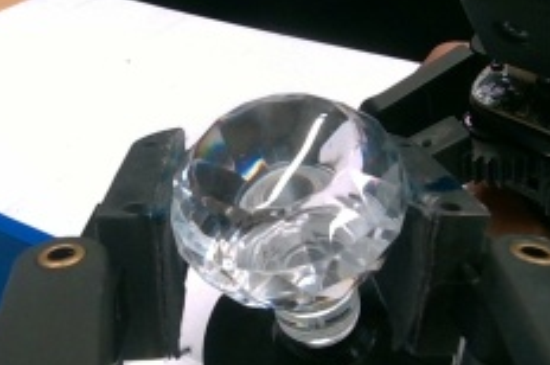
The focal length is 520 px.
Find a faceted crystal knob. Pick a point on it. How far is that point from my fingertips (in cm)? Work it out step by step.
Where the fingertips would meet: pixel (269, 186), depth ≈ 10.8 cm
Faceted crystal knob: pixel (290, 183), depth ≈ 8.4 cm
Ahead = object depth − fingertip depth = 8.4 − 10.8 = -2.4 cm
Right of the fingertips ≈ 0.2 cm
Down from the fingertips ≈ 0.0 cm
Total distance = √(ahead² + right² + down²) = √((-2.4)² + 0.2² + 0.0²) = 2.4 cm
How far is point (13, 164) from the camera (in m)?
0.30
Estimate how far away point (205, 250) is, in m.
0.09
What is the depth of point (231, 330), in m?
0.11
